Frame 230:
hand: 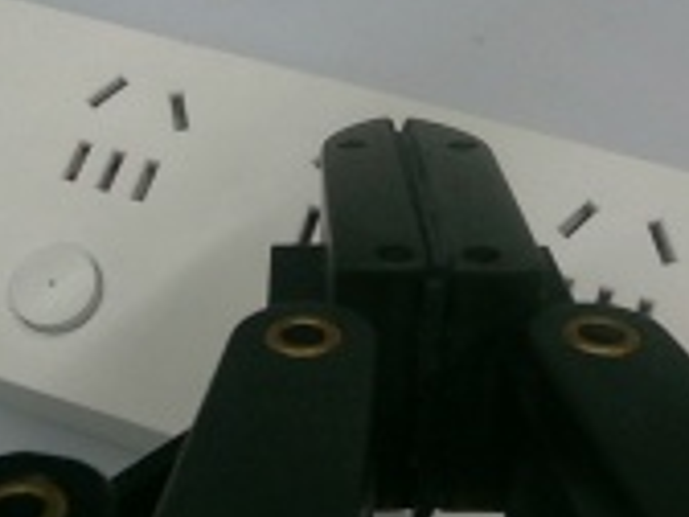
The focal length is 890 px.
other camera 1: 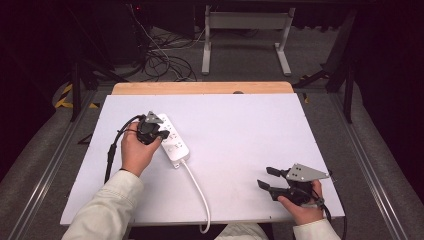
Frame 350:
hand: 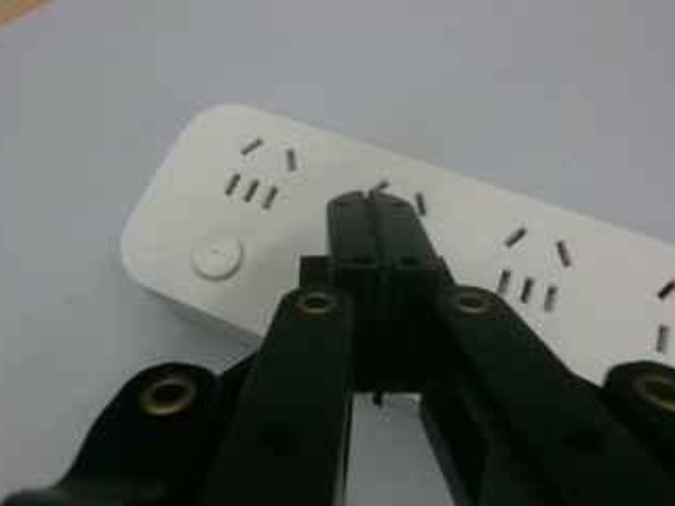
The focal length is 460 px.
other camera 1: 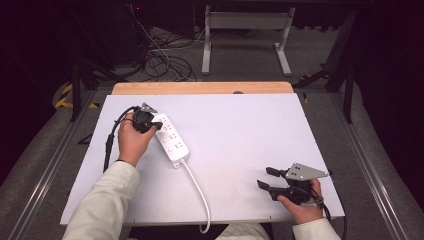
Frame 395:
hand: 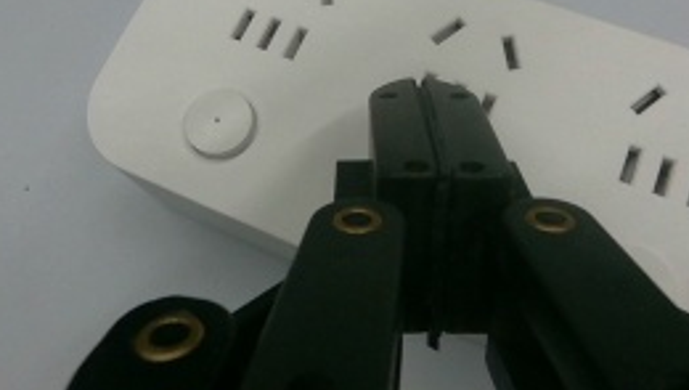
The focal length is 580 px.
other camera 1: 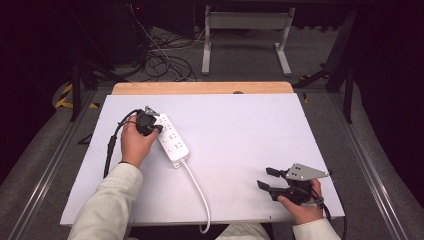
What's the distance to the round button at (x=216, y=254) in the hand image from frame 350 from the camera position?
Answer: 0.130 m.
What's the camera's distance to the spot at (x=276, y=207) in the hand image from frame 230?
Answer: 0.149 m.
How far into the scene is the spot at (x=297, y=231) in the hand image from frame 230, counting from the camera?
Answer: 0.147 m.
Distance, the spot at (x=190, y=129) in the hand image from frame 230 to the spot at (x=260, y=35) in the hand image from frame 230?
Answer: 0.053 m.
